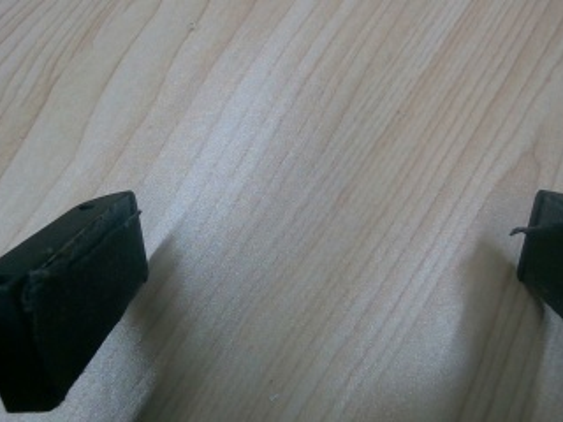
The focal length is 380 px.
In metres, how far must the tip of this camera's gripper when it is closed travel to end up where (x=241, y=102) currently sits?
0.049

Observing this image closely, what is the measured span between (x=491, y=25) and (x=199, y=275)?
0.412 feet

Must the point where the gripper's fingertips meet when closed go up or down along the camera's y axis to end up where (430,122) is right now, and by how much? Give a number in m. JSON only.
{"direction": "up", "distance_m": 0.033}

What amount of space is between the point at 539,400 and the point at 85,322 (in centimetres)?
9.3

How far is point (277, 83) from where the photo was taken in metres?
0.118

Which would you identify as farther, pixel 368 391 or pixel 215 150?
pixel 215 150

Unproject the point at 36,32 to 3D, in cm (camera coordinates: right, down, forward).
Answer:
(-8.2, -6.0, 13.1)

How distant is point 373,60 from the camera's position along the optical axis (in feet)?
0.396

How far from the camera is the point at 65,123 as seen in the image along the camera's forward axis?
0.376 ft

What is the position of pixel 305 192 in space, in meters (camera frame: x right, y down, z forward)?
(0.007, -0.005, 0.103)

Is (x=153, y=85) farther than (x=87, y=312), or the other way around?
(x=153, y=85)

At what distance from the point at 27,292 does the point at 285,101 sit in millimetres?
85

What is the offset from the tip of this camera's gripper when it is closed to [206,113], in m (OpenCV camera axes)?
(-0.039, -0.035, 0.003)

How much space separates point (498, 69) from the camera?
118 millimetres

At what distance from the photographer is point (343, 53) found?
0.401 feet

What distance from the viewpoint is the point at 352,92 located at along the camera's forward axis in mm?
116

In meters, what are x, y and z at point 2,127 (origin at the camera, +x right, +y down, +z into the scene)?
(-0.081, -0.024, 0.115)

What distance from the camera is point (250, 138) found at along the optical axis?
0.361 feet

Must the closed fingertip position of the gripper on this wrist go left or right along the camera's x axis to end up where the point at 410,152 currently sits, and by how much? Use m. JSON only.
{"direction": "right", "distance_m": 0.020}

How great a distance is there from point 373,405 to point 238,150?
0.073m

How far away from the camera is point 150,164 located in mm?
108

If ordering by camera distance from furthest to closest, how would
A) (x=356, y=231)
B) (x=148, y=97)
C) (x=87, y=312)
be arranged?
(x=148, y=97) > (x=356, y=231) > (x=87, y=312)

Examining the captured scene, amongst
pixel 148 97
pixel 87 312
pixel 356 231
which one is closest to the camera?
pixel 87 312

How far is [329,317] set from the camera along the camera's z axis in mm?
89

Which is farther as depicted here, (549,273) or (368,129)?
(368,129)

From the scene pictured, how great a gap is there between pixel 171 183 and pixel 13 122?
5.4 centimetres

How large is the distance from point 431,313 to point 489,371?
17 millimetres
